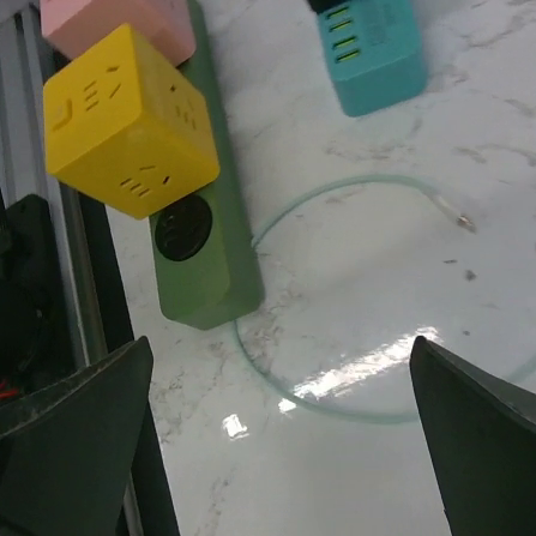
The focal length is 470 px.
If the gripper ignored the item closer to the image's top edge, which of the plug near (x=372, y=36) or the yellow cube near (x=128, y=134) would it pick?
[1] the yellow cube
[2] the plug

[1]

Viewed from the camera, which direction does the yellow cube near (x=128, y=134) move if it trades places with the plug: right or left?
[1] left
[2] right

[2]

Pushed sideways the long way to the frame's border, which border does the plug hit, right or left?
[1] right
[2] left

[2]

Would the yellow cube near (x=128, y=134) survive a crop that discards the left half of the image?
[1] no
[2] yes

[1]

